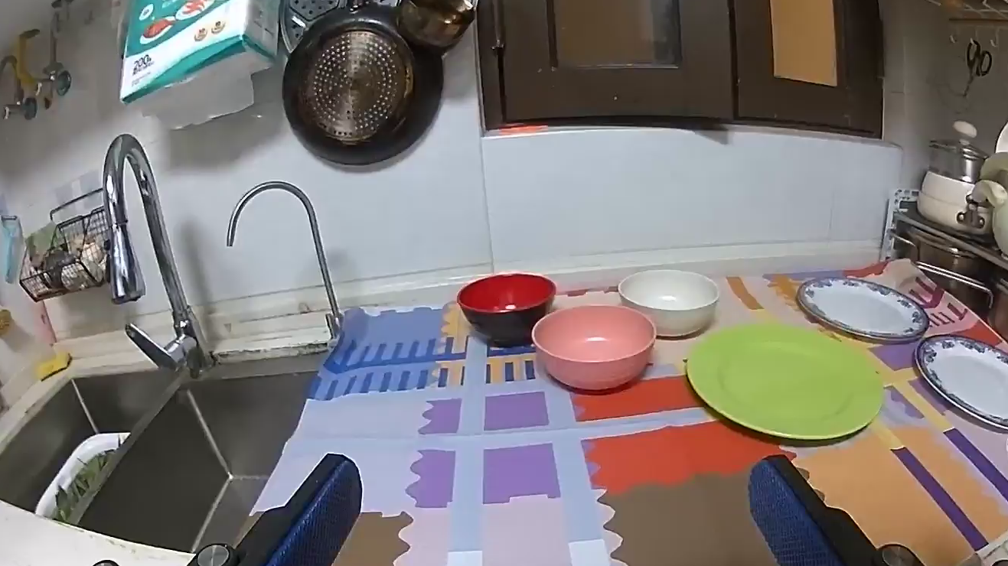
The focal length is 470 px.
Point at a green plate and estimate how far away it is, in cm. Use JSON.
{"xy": [787, 382], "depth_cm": 45.0}
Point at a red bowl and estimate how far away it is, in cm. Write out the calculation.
Pixel: (511, 313)
Endpoints: (462, 309), (547, 309)
Apparent size = 547 - 462 = 85 px
Physical size ~ 9.6 cm
Distance = focal length * physical size / apparent size = 470 * 9.6 / 85 = 53.1 cm
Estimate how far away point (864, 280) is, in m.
0.696
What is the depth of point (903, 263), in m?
0.654
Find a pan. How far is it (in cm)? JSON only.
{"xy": [362, 95], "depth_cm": 50.4}
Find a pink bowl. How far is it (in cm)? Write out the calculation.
Pixel: (592, 347)
Endpoints: (536, 348), (651, 348)
Apparent size = 651 - 536 = 115 px
Physical size ~ 12.1 cm
Distance = focal length * physical size / apparent size = 470 * 12.1 / 115 = 49.5 cm
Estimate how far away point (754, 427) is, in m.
0.376
